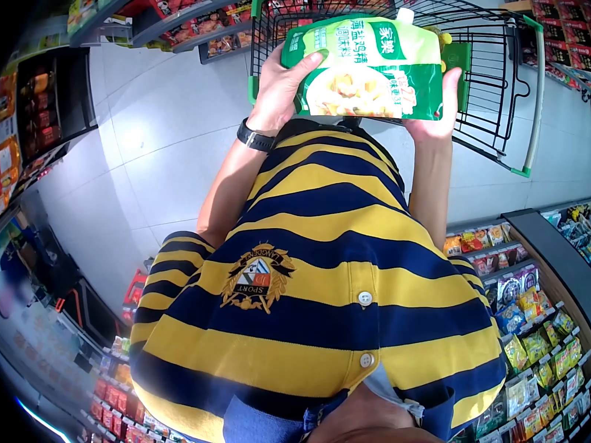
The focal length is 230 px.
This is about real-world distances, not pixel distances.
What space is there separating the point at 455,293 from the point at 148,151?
1810 mm

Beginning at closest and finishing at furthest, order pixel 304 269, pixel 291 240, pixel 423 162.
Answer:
pixel 304 269 → pixel 291 240 → pixel 423 162

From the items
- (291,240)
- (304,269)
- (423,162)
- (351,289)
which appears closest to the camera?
(351,289)

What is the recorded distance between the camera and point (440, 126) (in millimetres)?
229

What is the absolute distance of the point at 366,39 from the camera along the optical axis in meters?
0.216

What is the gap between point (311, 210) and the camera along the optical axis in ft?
0.911

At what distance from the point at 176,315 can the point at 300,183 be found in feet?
0.654

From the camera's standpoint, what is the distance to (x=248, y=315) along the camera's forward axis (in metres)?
0.166

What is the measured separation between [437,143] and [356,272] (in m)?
0.223

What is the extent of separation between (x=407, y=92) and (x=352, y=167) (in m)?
0.130

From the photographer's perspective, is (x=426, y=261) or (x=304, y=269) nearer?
(x=304, y=269)

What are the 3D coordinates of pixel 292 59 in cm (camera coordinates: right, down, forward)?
(-1.0, -22.6, 26.0)

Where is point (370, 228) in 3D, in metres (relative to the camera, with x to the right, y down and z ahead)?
(0.073, 0.007, 0.215)

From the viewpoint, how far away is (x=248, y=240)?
225 mm

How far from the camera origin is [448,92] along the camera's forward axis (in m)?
0.188

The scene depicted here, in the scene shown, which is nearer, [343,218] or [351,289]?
[351,289]

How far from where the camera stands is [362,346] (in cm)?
13.7

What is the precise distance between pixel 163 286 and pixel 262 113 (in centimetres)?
24.9

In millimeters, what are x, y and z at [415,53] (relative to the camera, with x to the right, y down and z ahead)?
(141, -209, 194)

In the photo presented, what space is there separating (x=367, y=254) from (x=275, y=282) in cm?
8.3

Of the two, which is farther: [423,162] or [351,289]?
[423,162]

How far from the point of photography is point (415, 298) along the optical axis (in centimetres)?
17.4

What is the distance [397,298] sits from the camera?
169 millimetres
